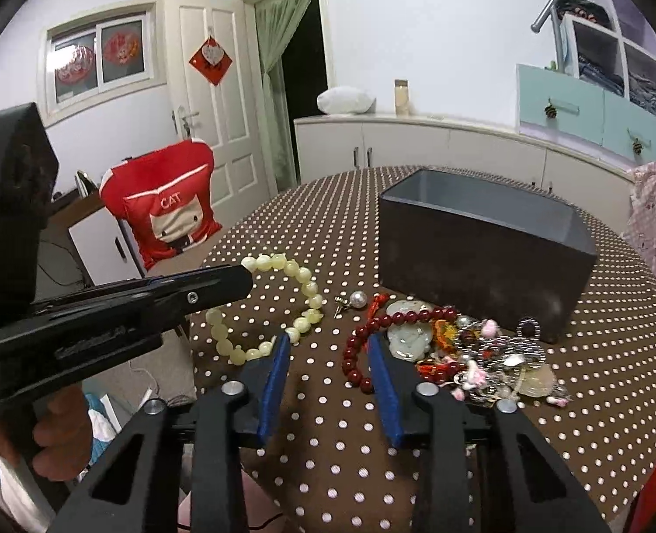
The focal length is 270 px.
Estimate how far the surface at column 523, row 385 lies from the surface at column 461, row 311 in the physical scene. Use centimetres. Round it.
7 cm
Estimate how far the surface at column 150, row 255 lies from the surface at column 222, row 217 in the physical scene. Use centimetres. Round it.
114 cm
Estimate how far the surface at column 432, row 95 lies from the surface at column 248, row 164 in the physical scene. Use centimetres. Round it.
149 cm
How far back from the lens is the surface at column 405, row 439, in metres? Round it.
0.06 m
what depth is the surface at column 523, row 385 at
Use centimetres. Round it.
10 cm
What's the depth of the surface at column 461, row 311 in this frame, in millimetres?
159 mm
